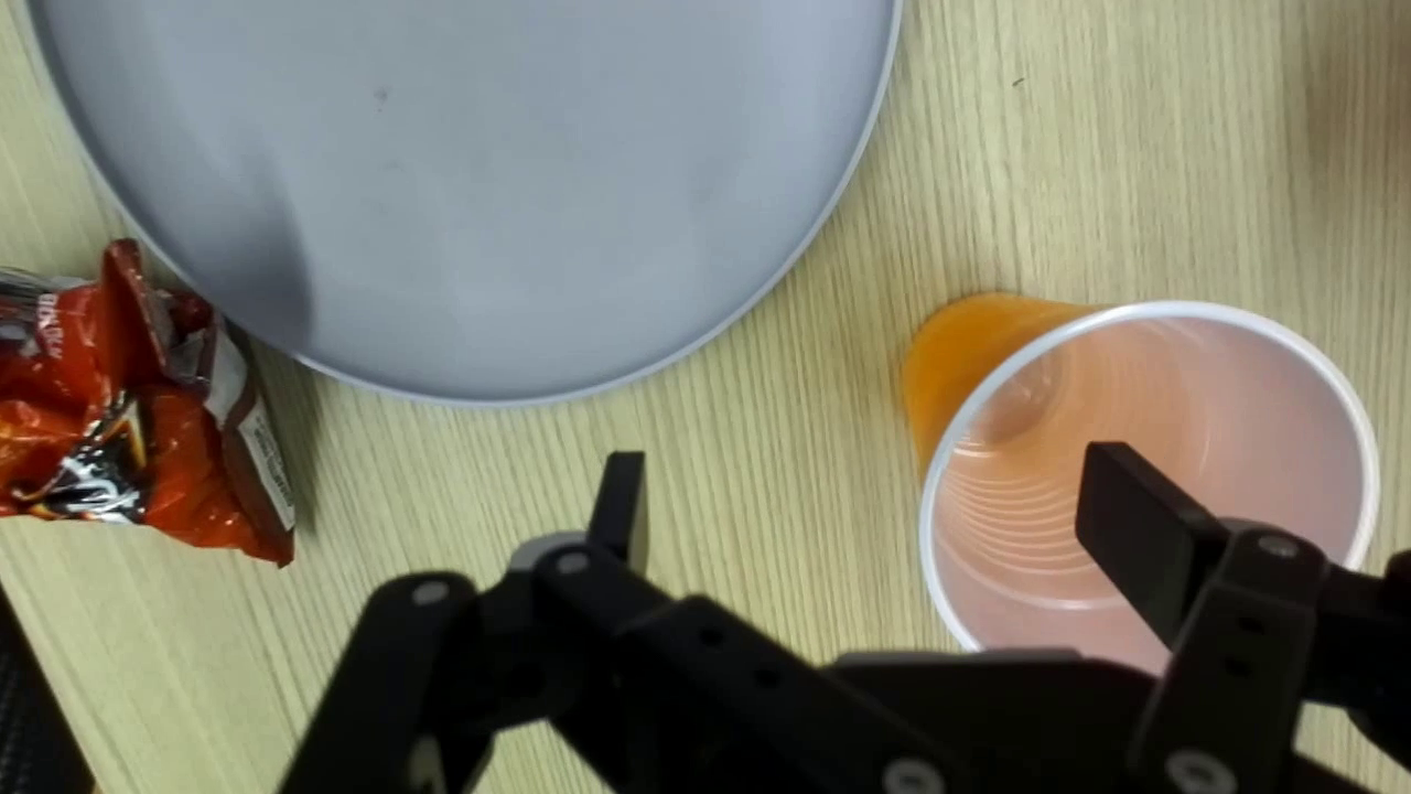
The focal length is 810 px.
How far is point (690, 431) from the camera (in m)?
0.296
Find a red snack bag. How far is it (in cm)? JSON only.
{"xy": [178, 430], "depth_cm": 24.1}
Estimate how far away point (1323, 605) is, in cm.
10.8
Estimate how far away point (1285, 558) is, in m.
0.113
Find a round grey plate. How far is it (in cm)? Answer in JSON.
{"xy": [496, 199], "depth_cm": 26.9}
